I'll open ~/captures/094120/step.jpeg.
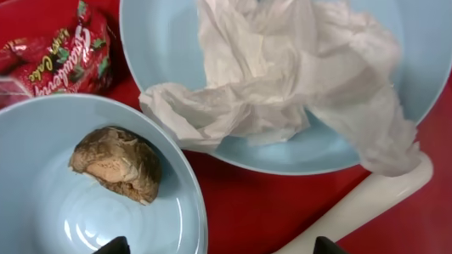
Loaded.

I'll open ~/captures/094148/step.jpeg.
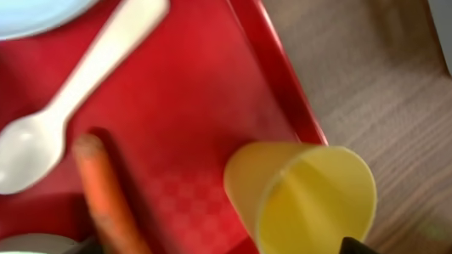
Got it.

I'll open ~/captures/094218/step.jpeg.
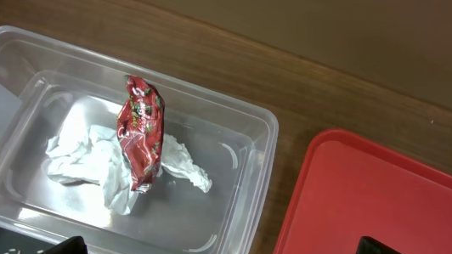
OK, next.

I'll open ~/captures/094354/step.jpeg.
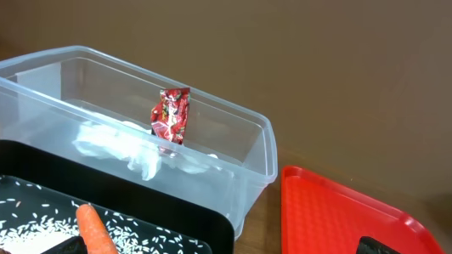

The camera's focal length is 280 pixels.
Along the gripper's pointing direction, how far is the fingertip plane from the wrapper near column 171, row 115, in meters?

roughly 0.323 meters

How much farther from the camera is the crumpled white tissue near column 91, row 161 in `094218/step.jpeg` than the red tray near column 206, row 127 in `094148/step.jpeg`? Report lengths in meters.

0.124 meters

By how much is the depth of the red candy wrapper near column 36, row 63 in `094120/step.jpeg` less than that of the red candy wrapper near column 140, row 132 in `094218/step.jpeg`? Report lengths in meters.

0.156 meters

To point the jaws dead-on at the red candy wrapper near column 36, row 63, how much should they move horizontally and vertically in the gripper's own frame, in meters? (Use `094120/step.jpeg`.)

0.107 meters left / 0.050 meters up

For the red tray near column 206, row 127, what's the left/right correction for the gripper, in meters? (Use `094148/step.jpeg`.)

0.013 meters left

